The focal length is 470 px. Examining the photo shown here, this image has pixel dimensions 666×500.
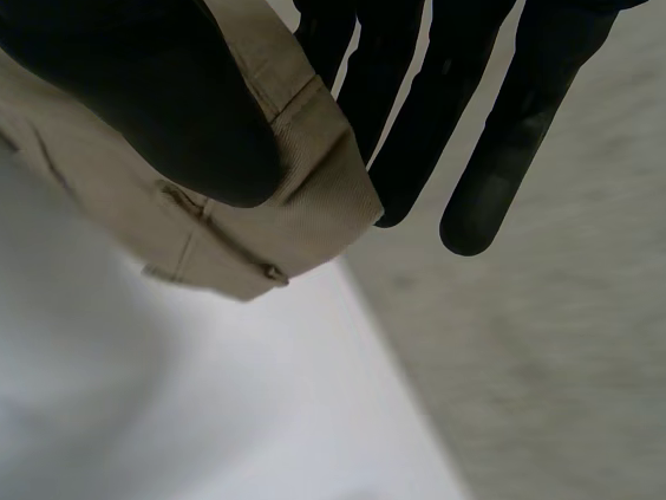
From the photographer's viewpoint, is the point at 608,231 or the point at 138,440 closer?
the point at 138,440

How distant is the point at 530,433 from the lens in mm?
605

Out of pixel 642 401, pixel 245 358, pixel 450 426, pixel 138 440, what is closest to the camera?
pixel 138 440

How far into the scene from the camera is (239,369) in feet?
1.342

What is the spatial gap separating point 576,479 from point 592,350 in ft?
0.529

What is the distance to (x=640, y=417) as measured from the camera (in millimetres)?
552

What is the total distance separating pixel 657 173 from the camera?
21.56 inches

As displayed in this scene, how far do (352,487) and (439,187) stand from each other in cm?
40.6

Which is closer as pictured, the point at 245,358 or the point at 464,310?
the point at 245,358

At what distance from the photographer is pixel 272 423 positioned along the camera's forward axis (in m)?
0.405

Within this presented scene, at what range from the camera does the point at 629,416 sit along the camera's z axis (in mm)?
557

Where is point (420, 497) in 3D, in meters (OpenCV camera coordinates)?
(0.102, 0.285, 0.542)

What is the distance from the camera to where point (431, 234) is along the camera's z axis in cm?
66.8

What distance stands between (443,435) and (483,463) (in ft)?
0.201

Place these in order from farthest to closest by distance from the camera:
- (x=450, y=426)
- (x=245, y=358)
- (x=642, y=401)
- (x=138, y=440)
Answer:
1. (x=450, y=426)
2. (x=642, y=401)
3. (x=245, y=358)
4. (x=138, y=440)

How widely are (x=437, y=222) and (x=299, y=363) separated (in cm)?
29.9

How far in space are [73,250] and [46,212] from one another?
0.034 metres

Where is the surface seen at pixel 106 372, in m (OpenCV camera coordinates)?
(-0.150, 0.081, 0.305)

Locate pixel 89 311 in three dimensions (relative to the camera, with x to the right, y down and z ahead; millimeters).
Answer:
(-169, 43, 319)

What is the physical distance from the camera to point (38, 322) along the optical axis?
28.6 centimetres

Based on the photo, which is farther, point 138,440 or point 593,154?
point 593,154

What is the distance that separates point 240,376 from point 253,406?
0.027m

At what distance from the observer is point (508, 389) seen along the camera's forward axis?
24.36 inches
